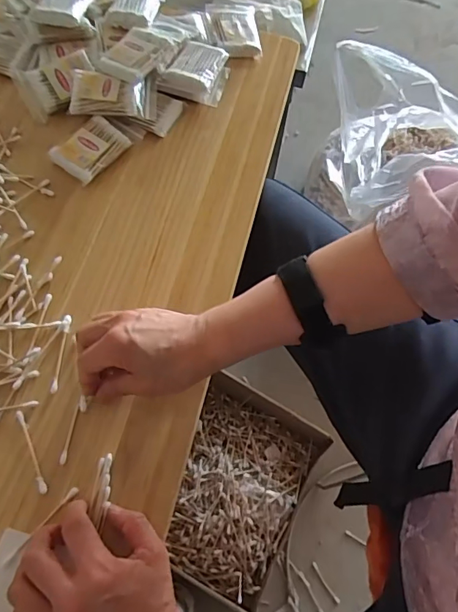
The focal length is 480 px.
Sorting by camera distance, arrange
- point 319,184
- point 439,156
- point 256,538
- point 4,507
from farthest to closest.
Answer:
point 319,184 → point 256,538 → point 439,156 → point 4,507

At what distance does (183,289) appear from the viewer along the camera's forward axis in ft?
1.565

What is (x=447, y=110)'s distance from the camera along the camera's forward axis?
3.357 ft

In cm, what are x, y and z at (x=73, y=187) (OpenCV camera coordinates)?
(-16.8, -12.7, 51.9)

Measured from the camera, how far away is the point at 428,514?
33.0cm

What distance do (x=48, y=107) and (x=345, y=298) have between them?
41.9 centimetres

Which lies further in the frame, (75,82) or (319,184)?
(319,184)

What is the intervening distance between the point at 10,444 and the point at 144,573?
0.158 metres

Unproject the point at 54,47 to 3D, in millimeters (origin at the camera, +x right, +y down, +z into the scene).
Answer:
(-211, -313, 583)

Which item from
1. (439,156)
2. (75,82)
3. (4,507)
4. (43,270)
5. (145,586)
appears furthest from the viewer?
(439,156)

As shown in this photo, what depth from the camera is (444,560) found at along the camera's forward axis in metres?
0.297

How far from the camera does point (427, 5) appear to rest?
4.661ft

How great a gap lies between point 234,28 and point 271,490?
2.322 feet

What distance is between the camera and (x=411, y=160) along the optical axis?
70.6cm

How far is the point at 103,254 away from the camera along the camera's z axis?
488 millimetres

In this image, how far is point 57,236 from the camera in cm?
49.2

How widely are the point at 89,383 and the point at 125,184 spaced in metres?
0.233

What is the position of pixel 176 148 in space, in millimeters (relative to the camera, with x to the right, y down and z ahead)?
(-60, -180, 551)

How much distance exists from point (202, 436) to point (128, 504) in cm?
49.9

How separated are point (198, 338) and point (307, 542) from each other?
2.059ft

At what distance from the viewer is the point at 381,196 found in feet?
2.387

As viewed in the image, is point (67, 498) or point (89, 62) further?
point (89, 62)

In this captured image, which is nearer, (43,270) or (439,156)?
(43,270)
